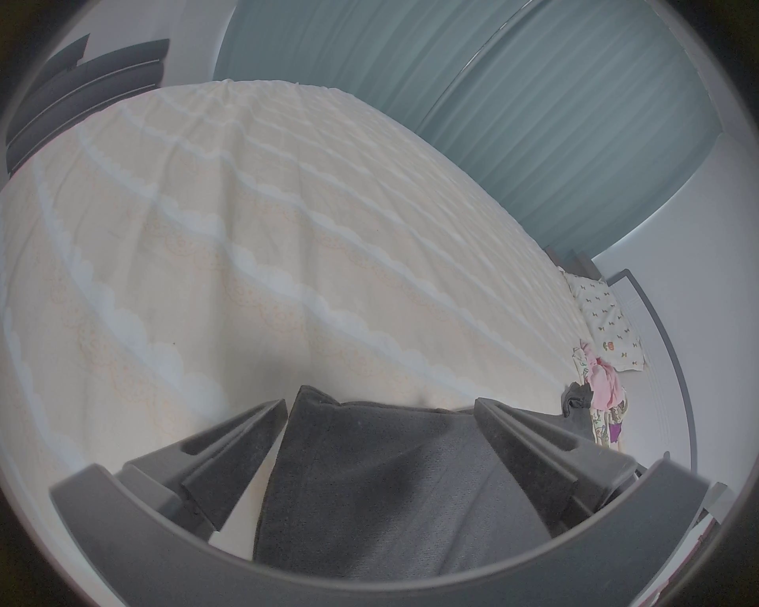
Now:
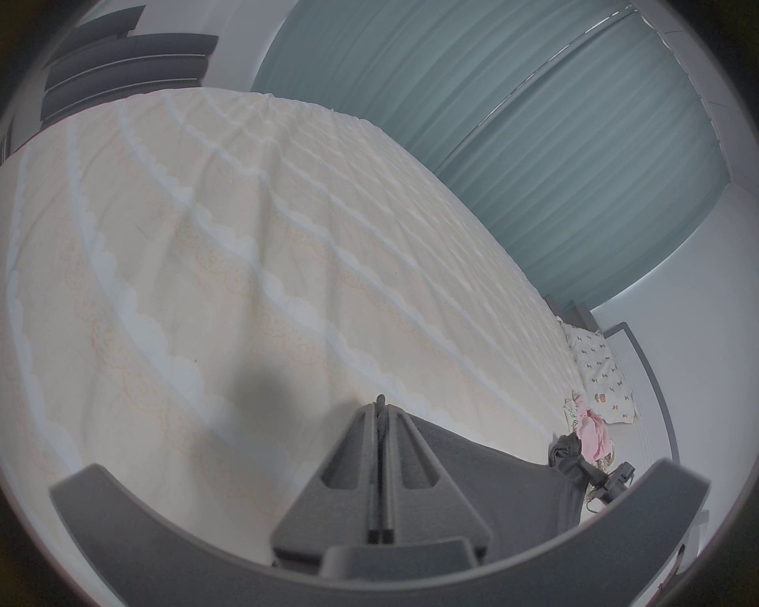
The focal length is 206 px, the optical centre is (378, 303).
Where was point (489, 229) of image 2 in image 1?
[480, 183]
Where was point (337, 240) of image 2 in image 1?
[309, 204]
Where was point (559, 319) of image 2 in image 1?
[560, 269]
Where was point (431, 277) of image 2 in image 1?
[418, 231]
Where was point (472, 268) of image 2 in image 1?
[463, 221]
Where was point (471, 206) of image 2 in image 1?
[458, 162]
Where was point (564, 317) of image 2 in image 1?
[565, 267]
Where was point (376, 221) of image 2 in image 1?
[352, 181]
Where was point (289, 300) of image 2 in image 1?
[262, 269]
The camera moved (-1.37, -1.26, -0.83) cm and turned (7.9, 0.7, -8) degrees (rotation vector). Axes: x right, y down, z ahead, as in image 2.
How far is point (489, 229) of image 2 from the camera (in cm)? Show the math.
Match in image 1: (480, 183)
Lens distortion: too large to triangulate
Depth by eye ≈ 122.5 cm
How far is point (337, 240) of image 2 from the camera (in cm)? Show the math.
Match in image 1: (309, 204)
Lens distortion: too large to triangulate
Depth by eye ≈ 18.8 cm
